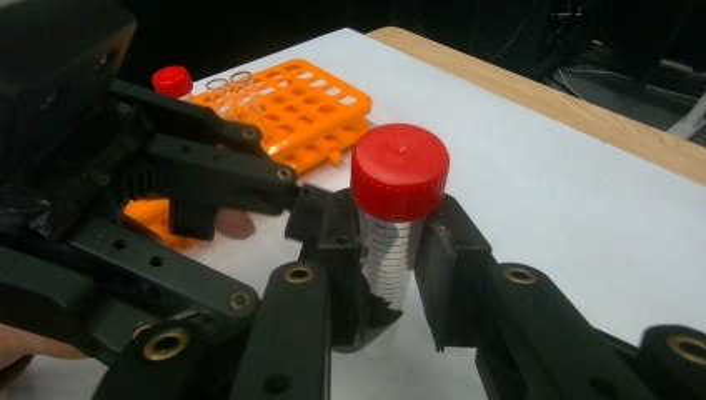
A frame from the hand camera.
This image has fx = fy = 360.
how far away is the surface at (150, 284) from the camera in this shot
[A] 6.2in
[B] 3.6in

B

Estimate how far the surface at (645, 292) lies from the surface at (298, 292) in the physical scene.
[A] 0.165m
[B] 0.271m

B

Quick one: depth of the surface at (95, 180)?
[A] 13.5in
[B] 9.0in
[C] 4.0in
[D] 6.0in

C

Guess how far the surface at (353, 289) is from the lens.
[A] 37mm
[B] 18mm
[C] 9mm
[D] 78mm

D

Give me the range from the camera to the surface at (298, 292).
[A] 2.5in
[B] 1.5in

A

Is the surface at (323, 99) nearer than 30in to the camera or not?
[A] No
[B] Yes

B

